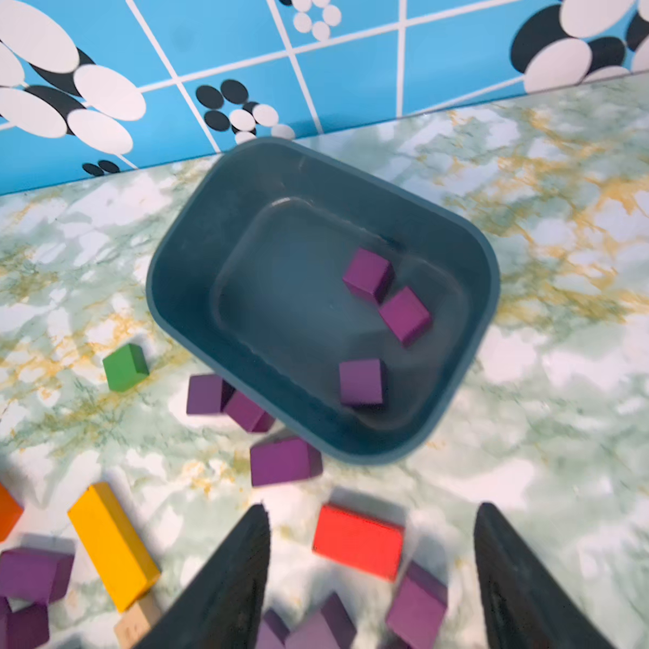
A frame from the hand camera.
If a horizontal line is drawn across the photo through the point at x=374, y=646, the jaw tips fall above it.
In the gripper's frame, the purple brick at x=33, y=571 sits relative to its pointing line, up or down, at 20.2 centimeters down.
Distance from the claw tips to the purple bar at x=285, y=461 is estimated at 18.5 centimeters.
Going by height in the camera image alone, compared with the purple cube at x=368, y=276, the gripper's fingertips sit lower.
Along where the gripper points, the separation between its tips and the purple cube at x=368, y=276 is 19.9 centimeters.
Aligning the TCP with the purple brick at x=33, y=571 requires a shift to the left.
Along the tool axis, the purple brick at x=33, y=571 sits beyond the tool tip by 10.5 centimeters.
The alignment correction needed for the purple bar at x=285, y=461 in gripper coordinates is 5.7 centimeters to the left and 11.8 centimeters down.
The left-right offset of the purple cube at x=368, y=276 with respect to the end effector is 0.3 centimeters to the right.
